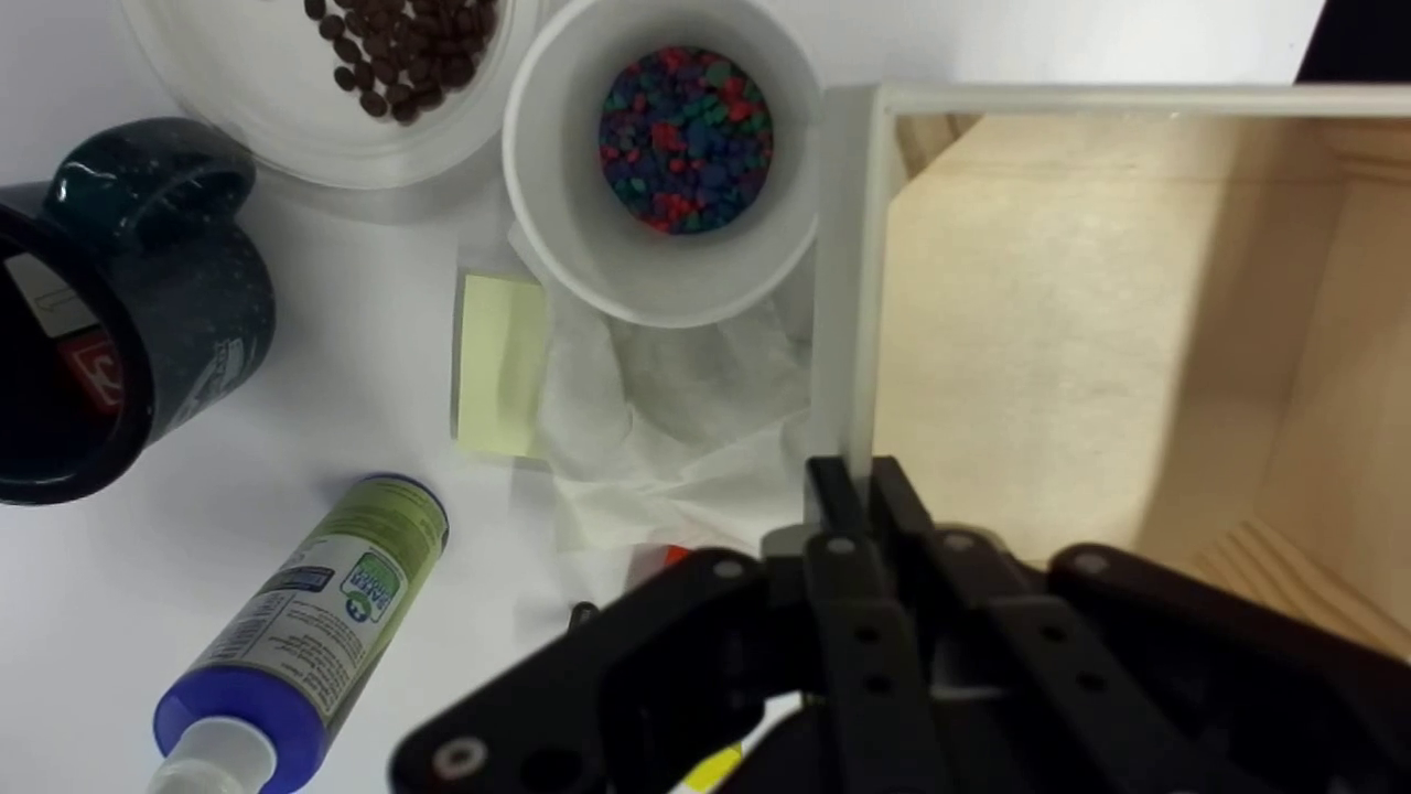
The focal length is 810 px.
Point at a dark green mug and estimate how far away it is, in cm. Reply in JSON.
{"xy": [215, 308], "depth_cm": 28.7}
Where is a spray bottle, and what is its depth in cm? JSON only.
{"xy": [315, 623], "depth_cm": 26.2}
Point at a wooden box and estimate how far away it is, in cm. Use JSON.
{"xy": [1025, 354], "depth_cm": 21.6}
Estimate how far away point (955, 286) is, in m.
0.208
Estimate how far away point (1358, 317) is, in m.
0.203
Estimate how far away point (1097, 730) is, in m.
0.079
